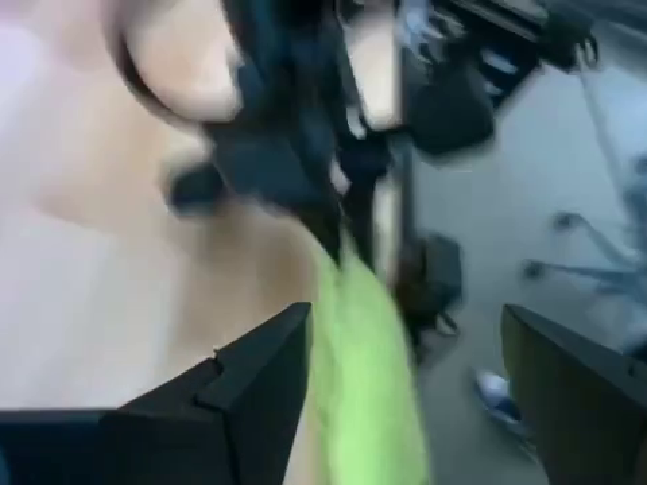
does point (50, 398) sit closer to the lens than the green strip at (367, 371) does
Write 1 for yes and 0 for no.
1
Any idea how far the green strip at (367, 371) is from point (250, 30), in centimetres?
Just about 19.2 centimetres.
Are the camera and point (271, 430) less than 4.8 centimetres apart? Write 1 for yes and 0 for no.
0
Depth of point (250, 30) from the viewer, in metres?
Depth: 0.211 metres.
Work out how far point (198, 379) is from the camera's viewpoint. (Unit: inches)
Roughly 2.7 inches from the viewpoint.
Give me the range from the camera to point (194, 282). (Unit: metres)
Roughly 0.251 metres.
